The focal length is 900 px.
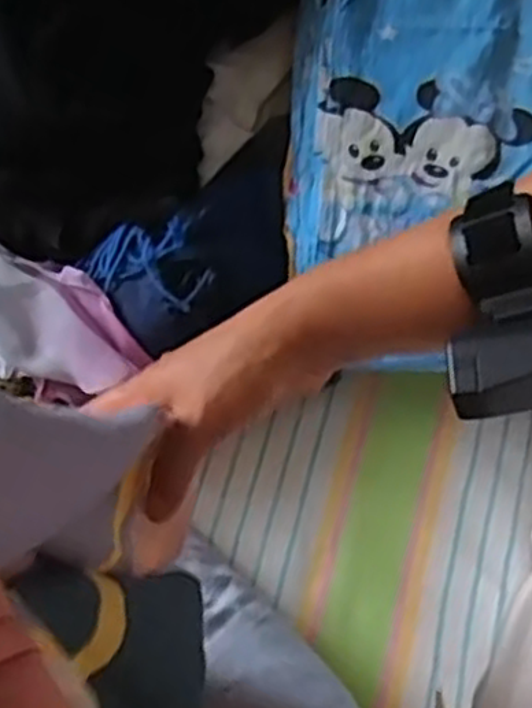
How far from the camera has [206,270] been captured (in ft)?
2.25

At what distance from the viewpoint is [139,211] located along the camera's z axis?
69.6 centimetres

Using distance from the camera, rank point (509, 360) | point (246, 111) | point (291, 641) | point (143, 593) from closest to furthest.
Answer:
point (509, 360), point (143, 593), point (291, 641), point (246, 111)

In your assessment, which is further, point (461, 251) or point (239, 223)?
point (239, 223)

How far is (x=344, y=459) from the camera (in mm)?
721

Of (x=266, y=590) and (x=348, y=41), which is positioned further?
(x=348, y=41)

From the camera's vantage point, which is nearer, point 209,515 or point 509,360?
point 509,360

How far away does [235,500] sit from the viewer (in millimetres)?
708

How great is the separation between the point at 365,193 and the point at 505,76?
18.2 centimetres

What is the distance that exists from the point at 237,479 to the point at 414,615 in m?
0.16

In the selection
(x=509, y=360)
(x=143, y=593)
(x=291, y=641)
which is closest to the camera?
(x=509, y=360)

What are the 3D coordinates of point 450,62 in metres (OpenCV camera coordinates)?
(0.155, -0.248, 0.766)

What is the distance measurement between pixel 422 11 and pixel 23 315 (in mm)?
432

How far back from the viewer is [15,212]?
27.50 inches

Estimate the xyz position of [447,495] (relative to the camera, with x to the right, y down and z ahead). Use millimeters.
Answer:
(139, 108, 722)

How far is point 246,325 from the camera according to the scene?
17.15 inches

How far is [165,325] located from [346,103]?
24.2 centimetres

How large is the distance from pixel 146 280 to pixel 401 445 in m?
0.24

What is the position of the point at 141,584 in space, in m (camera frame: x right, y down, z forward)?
(-0.069, 0.125, 0.496)

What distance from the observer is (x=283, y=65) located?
31.71 inches

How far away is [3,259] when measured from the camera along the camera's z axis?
690 mm

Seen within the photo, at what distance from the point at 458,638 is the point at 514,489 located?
0.12m

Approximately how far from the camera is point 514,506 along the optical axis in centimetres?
73.4
